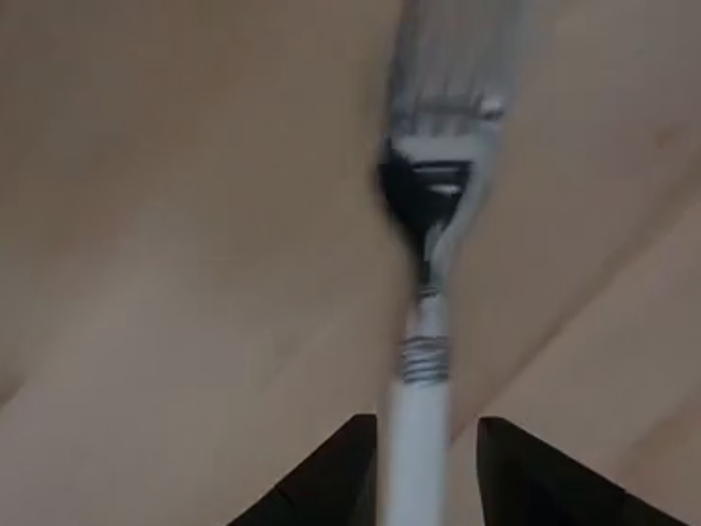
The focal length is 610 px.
range to the white handle:
5.6 inches.
